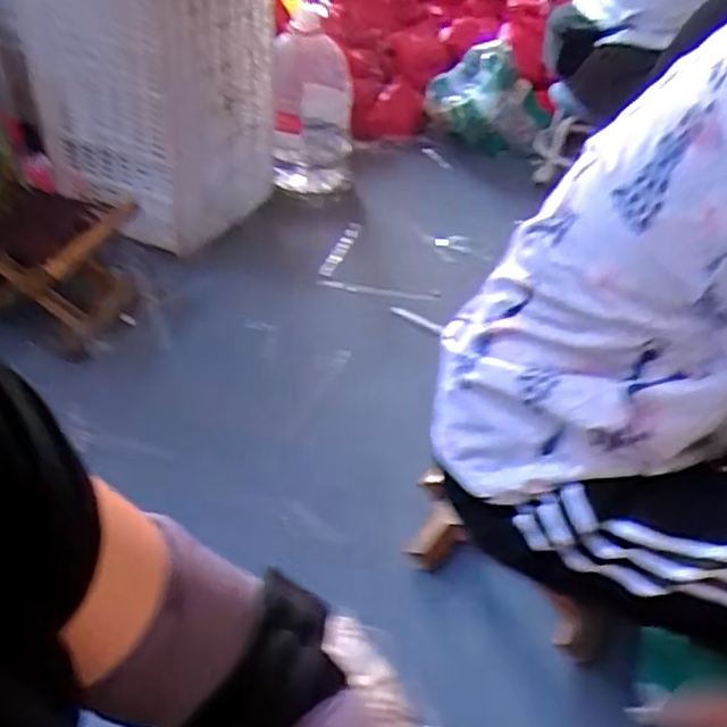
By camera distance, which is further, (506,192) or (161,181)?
(506,192)

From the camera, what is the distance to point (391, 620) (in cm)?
94.4

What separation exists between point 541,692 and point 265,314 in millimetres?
859

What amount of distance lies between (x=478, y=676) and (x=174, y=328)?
0.851 m

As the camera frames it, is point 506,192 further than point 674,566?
Yes

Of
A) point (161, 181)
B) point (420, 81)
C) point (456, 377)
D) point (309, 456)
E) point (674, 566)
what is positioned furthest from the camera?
point (420, 81)

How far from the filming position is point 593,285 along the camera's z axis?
0.610m

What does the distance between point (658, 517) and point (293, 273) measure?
3.326ft

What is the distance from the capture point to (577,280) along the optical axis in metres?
0.619

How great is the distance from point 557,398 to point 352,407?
712 mm

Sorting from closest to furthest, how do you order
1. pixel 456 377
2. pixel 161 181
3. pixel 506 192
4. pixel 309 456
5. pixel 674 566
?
pixel 674 566 < pixel 456 377 < pixel 309 456 < pixel 161 181 < pixel 506 192

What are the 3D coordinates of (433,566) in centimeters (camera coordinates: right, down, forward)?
(9.5, 27.6, 95.6)

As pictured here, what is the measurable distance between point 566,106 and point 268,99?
0.730 meters

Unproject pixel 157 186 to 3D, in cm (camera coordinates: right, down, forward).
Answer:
(-40.2, -34.4, 137.0)

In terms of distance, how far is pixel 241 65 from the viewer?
1410 millimetres

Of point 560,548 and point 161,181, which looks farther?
point 161,181

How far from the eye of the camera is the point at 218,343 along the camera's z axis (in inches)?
54.11

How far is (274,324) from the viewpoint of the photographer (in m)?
1.368

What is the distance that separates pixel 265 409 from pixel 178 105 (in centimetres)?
58.3

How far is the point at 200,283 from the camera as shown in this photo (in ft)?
4.719

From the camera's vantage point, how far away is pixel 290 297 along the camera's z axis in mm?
1459

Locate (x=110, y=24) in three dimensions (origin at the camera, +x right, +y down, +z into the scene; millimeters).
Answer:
(-447, -599, 1243)

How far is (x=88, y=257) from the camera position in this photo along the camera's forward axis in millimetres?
1285
